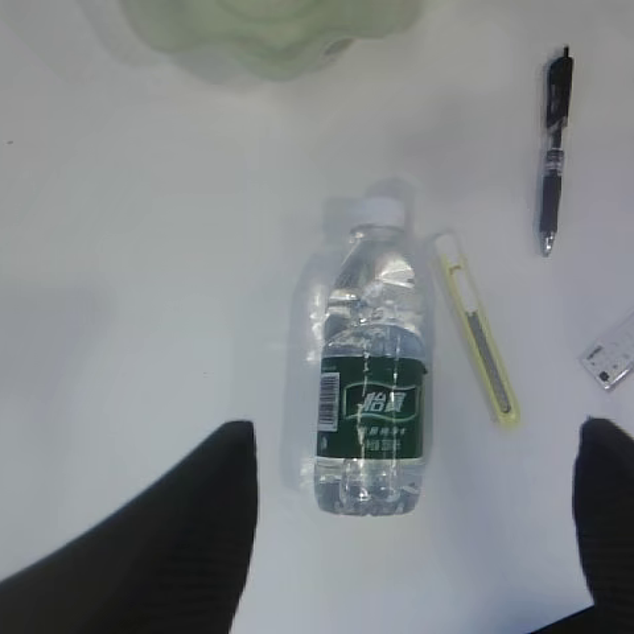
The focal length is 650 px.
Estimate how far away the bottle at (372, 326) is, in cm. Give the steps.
Real size: about 17.6 cm
Edge pixels: (368, 513), (376, 198)
Size in the image = sqrt((376 - 368)^2 + (513 - 198)^2) = 315 px
Depth = focal length * real size / size in the image = 650 * 17.6 / 315 = 36.3 cm
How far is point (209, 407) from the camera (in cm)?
39.1
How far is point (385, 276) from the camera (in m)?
0.372
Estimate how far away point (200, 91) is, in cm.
42.1
